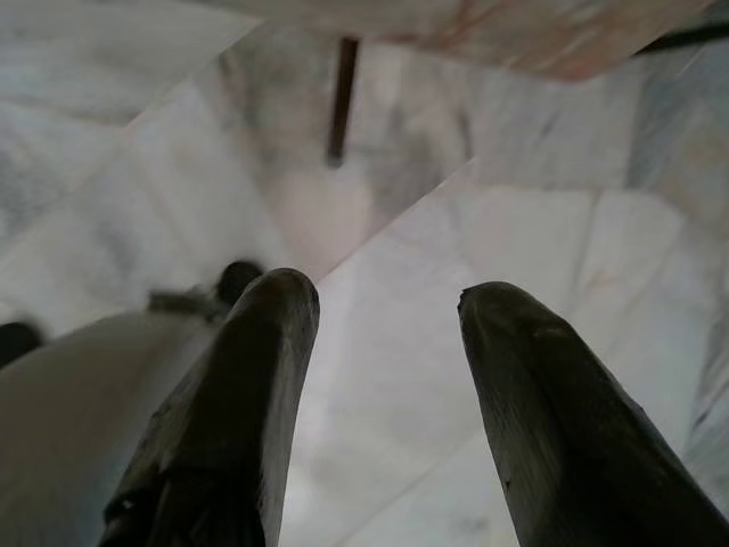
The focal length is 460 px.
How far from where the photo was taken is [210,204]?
0.62 metres

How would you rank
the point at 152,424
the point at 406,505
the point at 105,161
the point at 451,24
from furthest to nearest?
the point at 406,505 > the point at 105,161 > the point at 451,24 > the point at 152,424

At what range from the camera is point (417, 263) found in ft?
2.20

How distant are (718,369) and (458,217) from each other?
23.15 inches

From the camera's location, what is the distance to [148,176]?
2.001 feet

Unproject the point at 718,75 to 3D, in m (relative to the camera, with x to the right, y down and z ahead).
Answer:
(0.633, -0.338, 0.809)

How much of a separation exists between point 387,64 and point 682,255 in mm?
612

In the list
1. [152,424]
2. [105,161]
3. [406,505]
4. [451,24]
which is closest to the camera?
[152,424]

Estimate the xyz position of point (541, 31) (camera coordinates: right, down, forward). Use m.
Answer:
(0.130, -0.169, 0.329)

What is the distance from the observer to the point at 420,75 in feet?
2.13

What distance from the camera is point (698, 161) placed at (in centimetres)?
80.6

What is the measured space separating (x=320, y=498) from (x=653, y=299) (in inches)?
25.33

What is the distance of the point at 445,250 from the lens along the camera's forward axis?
67.3 centimetres

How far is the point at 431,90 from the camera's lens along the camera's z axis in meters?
0.65

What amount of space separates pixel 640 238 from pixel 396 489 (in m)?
0.57

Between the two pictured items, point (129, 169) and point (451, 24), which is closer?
point (451, 24)

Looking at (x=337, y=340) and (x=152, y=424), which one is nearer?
(x=152, y=424)

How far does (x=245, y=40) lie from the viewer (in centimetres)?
61.5

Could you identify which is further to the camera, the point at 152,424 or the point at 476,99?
the point at 476,99

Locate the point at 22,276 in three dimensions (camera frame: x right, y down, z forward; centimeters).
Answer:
(-43.9, 1.2, 60.0)

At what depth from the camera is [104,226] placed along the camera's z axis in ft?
1.99

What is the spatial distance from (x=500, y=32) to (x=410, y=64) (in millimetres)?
330

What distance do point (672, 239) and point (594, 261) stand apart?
7.24 inches
